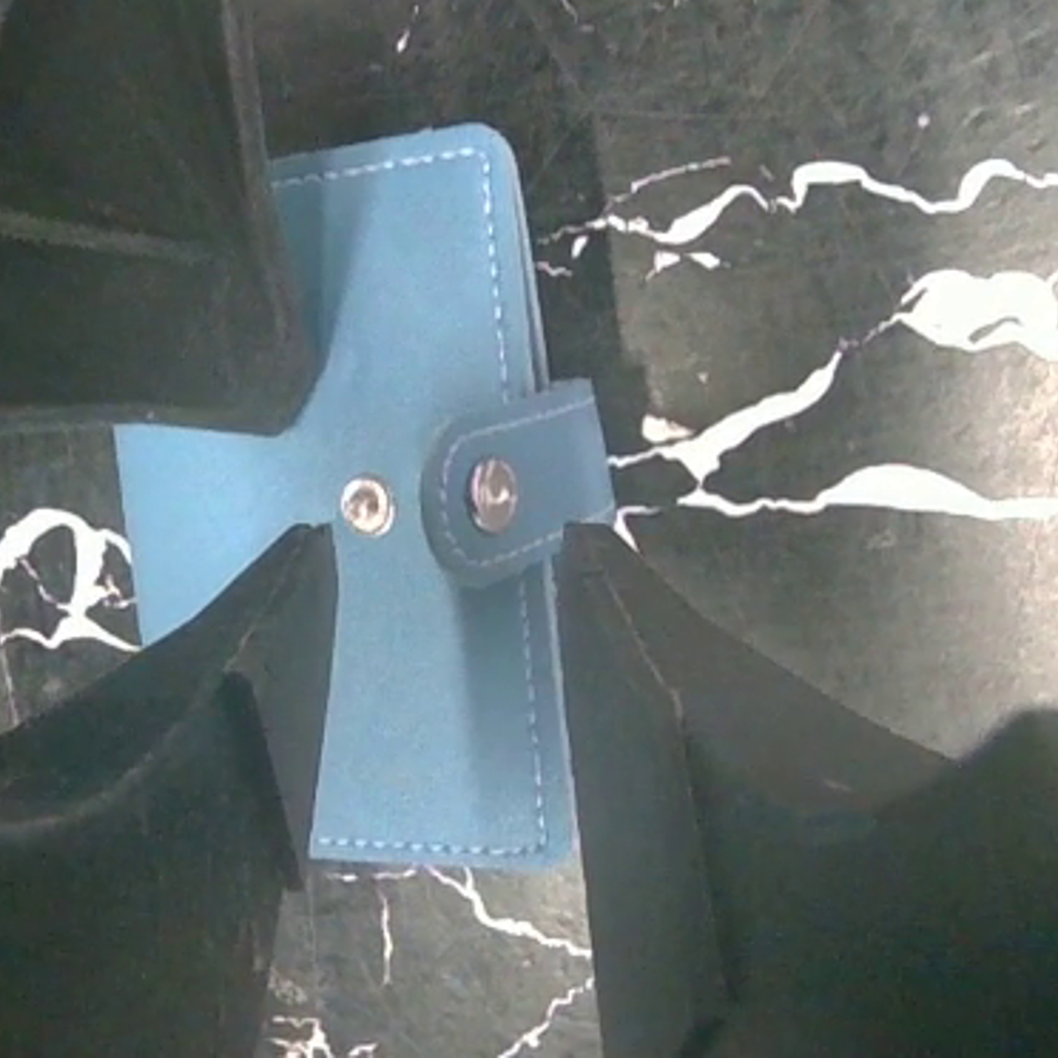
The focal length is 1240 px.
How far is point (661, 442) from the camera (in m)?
0.194
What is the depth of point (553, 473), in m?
0.170
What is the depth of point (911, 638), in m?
0.183
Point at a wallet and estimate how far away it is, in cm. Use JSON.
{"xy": [436, 453], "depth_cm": 16.1}
